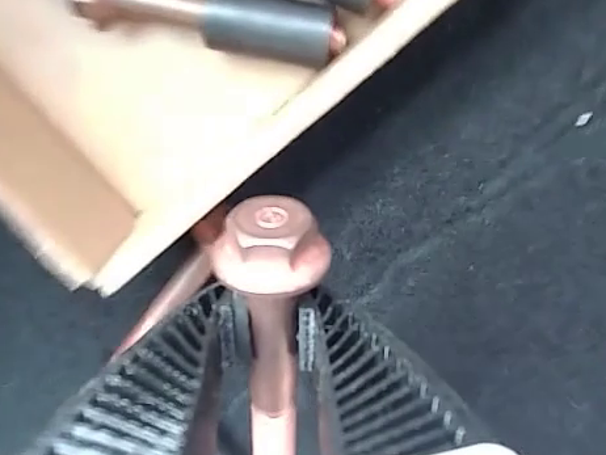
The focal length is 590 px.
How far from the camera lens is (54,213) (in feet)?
0.55

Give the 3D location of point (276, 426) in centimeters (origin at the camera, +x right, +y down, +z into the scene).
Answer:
(-0.6, 4.8, 14.3)

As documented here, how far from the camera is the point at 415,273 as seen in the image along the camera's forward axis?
0.665 feet

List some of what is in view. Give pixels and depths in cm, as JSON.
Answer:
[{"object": "box", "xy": [146, 202], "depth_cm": 20.3}, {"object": "copper-coloured hex-flange bolt", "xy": [272, 244], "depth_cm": 11.4}]

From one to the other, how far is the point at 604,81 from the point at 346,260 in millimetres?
98

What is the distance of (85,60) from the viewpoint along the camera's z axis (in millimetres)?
193

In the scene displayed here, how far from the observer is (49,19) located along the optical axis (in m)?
0.19

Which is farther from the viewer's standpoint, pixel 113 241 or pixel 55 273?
pixel 55 273

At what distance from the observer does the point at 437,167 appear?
19.1 cm

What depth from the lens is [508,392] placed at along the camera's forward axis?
0.691 ft

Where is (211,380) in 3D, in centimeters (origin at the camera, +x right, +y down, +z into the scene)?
(-1.6, 2.7, 10.6)

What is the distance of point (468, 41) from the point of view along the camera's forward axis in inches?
6.98

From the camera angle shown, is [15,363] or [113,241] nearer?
[113,241]

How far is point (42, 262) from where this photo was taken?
0.22m

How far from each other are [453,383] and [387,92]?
0.11 m

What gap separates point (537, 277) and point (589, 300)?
0.02m

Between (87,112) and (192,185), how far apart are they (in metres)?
0.04

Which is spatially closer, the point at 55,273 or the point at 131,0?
the point at 131,0
